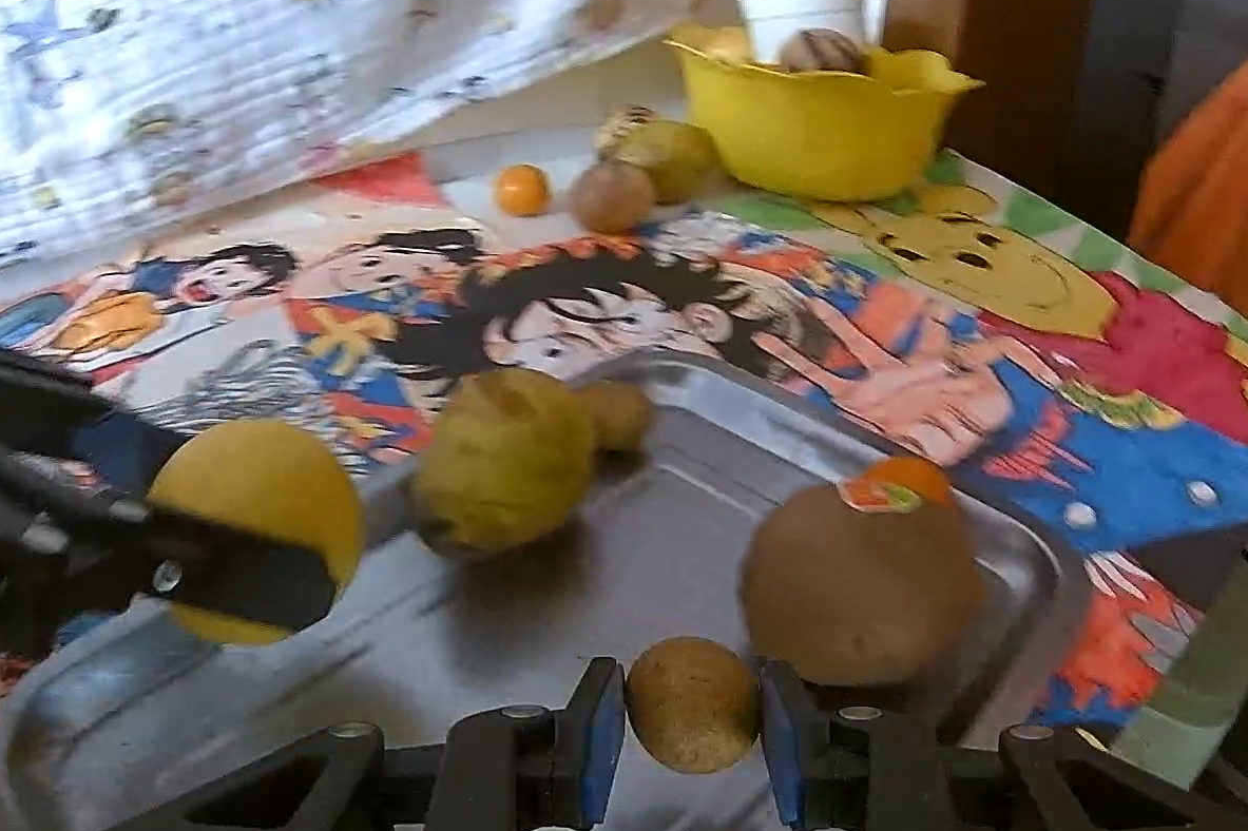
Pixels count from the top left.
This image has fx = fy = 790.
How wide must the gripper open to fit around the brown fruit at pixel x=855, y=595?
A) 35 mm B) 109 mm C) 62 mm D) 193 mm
C)
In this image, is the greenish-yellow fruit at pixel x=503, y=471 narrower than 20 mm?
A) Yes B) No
B)
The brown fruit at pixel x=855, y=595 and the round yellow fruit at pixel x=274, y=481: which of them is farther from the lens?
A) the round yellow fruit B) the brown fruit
B)
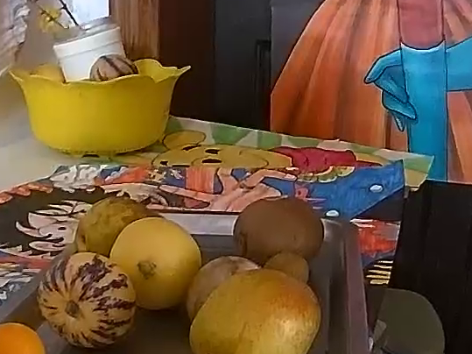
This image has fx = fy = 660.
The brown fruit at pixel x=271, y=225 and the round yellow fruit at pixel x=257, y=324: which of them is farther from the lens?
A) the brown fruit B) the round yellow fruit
A)
